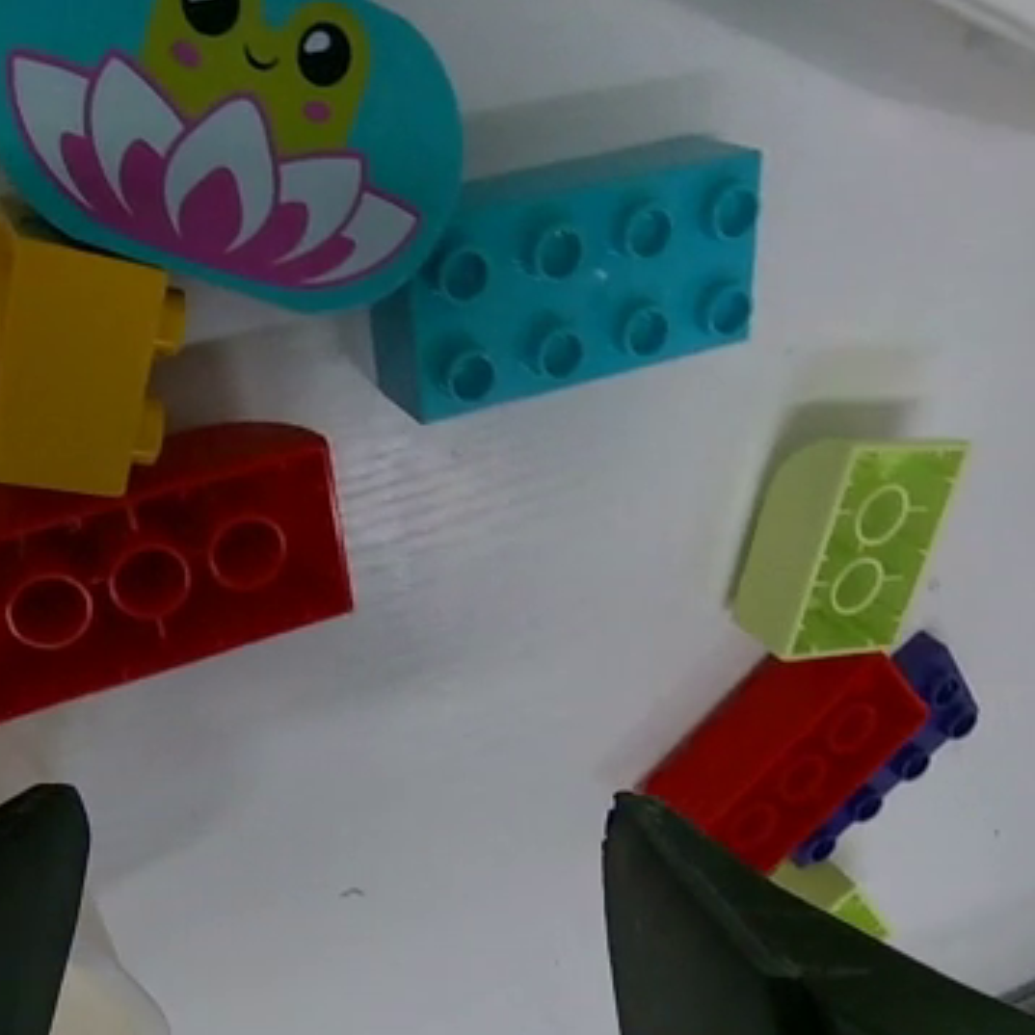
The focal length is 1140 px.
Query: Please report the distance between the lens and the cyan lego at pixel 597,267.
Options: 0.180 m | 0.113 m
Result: 0.180 m
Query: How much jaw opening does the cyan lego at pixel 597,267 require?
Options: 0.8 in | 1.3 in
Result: 1.3 in
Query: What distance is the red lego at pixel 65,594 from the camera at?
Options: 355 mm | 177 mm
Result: 177 mm
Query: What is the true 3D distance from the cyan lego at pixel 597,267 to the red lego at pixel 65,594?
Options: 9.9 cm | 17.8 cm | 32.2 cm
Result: 9.9 cm
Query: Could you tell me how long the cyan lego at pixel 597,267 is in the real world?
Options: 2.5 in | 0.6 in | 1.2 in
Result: 2.5 in
